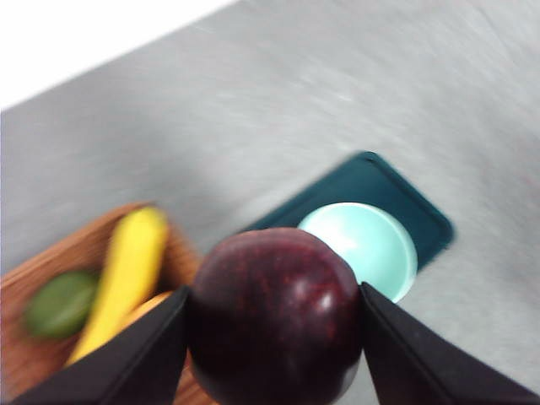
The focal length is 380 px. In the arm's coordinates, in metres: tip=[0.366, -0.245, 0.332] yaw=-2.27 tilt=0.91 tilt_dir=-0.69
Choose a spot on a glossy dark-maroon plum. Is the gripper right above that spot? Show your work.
Glossy dark-maroon plum: at (274, 311)
Going straight down, the gripper lands at: (279, 295)
Offset right in the picture ≈ -0.001 m
Offset up in the picture ≈ -0.010 m
Picture right, in the arm's axes = (cos(yaw), sin(yaw)) = (cos(-2.27), sin(-2.27)) = (-0.644, -0.765)
Picture up, in the arm's axes = (-sin(yaw), cos(yaw)) = (0.765, -0.644)
Move = offset right × picture right + offset up × picture up = -0.001 × (-0.644, -0.765) + (-0.010) × (0.765, -0.644) = (-0.007, 0.007) m
New position = tip + move = (0.366, -0.245) + (-0.007, 0.007) = (0.359, -0.238) m
Length of the move = √((-0.007)² + 0.007²) = 0.010 m
Lined up (within 0.02 m)? 0.010 < 0.02, so yes
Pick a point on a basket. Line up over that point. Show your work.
Basket: at (30, 359)
Going straight down, the gripper lands at: (279, 295)
Offset right in the picture ≈ -0.237 m
Offset up in the picture ≈ 0.027 m (as if seen from straight overhead; perspective puts the point's pixel below the landing spot)
Picture right, in the arm's axes = (cos(yaw), sin(yaw)) = (cos(-2.27), sin(-2.27)) = (-0.644, -0.765)
Picture up, in the arm's axes = (-sin(yaw), cos(yaw)) = (0.765, -0.644)
Move = offset right × picture right + offset up × picture up = -0.237 × (-0.644, -0.765) + 0.027 × (0.765, -0.644) = (0.173, 0.164) m
New position = tip + move = (0.366, -0.245) + (0.173, 0.164) = (0.539, -0.081) m
Length of the move = √(0.173² + 0.164²) = 0.238 m
Already lined up (within 0.02 m)? 0.238 ≥ 0.02, so no
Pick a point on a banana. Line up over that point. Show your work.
Banana: at (137, 242)
Going straight down, the gripper lands at: (279, 295)
Offset right in the picture ≈ -0.135 m
Offset up in the picture ≈ 0.120 m
Picture right, in the arm's axes = (cos(yaw), sin(yaw)) = (cos(-2.27), sin(-2.27)) = (-0.644, -0.765)
Picture up, in the arm's axes = (-sin(yaw), cos(yaw)) = (0.765, -0.644)
Move = offset right × picture right + offset up × picture up = -0.135 × (-0.644, -0.765) + 0.120 × (0.765, -0.644) = (0.179, 0.026) m
New position = tip + move = (0.366, -0.245) + (0.179, 0.026) = (0.545, -0.219) m
Length of the move = √(0.179² + 0.026²) = 0.181 m
Already lined up (within 0.02 m)? 0.181 ≥ 0.02, so no
